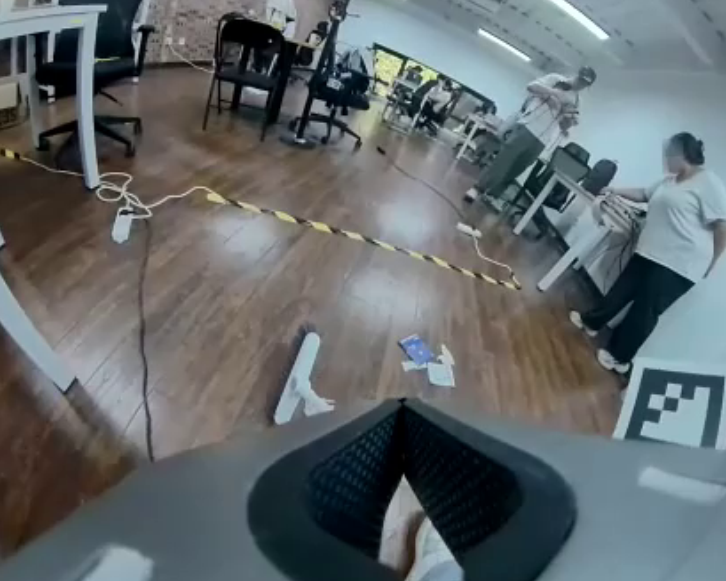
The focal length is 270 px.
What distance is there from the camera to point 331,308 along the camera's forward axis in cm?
99.4

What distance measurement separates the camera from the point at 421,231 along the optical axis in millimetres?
1654

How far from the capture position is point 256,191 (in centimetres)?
132.7

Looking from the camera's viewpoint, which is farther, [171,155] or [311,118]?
[311,118]

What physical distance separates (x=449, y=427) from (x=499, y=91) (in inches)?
267.35

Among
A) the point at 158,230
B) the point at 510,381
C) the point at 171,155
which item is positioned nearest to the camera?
the point at 158,230

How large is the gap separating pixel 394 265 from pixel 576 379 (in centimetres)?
118.5

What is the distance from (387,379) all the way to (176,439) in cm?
62.2

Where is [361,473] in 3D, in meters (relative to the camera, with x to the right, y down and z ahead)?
(-0.002, 0.062, 0.082)

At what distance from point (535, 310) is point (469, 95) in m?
5.418

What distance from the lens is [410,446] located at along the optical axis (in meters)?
0.099

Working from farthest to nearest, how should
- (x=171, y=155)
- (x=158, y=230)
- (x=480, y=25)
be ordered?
1. (x=480, y=25)
2. (x=171, y=155)
3. (x=158, y=230)

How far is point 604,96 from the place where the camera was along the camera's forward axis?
7.925 feet

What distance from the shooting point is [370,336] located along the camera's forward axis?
0.967 meters

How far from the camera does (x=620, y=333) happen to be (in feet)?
4.150

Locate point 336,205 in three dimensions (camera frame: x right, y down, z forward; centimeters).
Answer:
(-16.0, -49.1, 150.7)

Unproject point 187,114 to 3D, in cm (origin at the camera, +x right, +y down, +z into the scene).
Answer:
(-143.4, -135.1, 170.7)

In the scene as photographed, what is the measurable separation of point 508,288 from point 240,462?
5.835 feet

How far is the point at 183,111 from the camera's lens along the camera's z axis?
173.4 cm

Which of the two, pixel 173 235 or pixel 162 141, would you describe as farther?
pixel 162 141

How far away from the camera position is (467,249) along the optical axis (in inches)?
68.05

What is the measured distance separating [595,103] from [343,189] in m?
4.284

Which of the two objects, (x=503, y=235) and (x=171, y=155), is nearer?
(x=171, y=155)
